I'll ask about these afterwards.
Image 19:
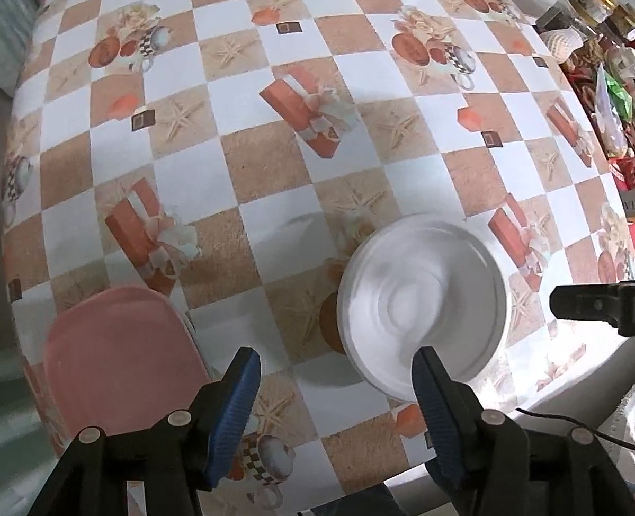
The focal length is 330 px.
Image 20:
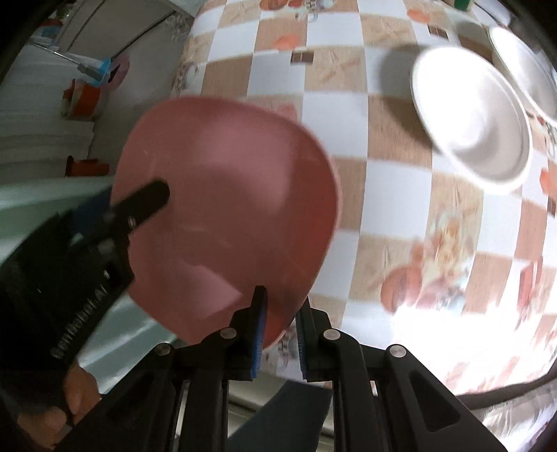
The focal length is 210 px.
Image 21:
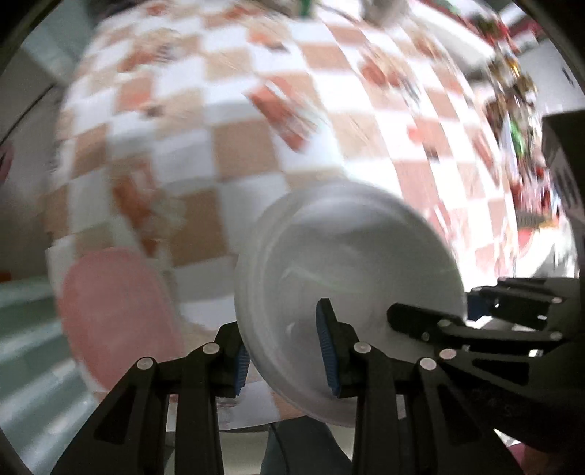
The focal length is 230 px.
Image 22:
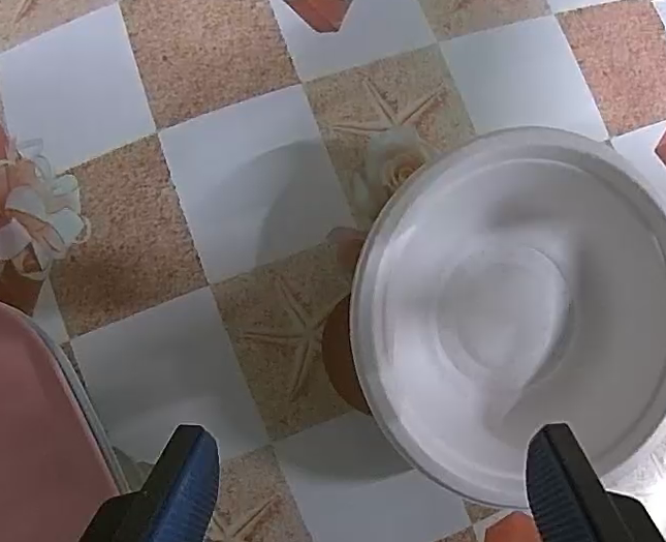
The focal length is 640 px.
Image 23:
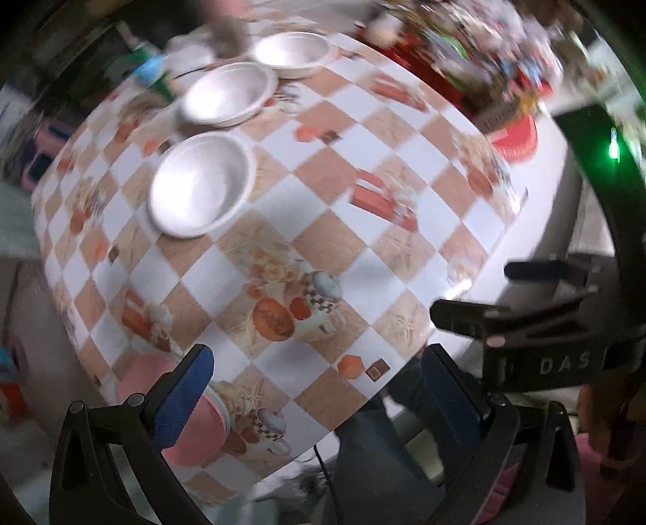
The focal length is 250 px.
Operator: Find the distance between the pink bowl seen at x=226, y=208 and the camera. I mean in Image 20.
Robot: 5 inches
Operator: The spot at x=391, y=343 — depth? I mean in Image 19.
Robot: 10 inches
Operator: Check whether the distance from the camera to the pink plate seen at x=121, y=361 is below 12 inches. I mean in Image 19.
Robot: yes
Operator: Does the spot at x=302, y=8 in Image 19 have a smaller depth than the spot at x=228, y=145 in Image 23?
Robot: no
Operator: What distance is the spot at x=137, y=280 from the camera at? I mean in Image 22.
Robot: 9 inches
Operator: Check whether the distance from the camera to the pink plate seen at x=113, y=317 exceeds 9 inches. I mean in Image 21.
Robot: no
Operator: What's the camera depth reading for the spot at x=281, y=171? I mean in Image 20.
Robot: 4 inches
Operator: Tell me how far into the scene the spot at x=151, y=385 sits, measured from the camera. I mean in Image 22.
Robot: 9 inches
